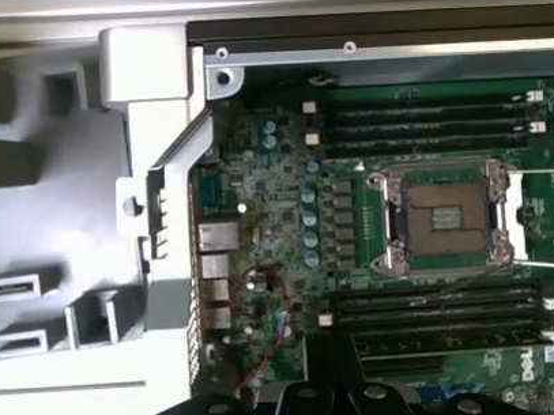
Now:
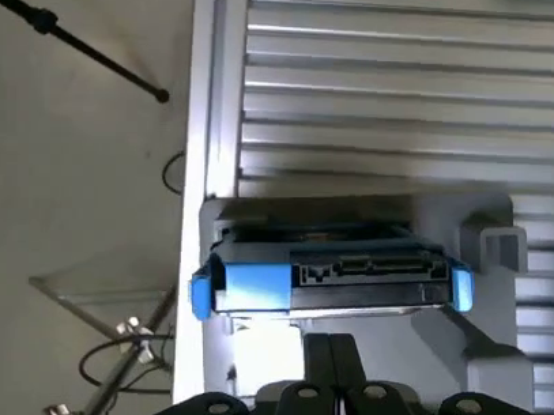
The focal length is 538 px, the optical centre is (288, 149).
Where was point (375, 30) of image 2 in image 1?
out of view
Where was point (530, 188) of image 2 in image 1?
hidden
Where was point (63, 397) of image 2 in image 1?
out of view
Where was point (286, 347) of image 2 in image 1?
out of view
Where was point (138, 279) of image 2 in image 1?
hidden
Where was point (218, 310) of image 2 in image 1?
out of view
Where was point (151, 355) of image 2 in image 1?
out of view
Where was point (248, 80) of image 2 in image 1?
out of view
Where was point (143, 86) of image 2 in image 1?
hidden
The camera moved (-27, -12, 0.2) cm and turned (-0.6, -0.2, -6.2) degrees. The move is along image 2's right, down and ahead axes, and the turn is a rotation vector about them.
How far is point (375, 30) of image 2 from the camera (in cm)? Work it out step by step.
In image 1: out of view, so can't triangulate
Depth by eye ≈ 37.6 cm
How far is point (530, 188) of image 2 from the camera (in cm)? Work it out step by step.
In image 1: hidden, so can't triangulate
Depth by eye ≈ 37.6 cm
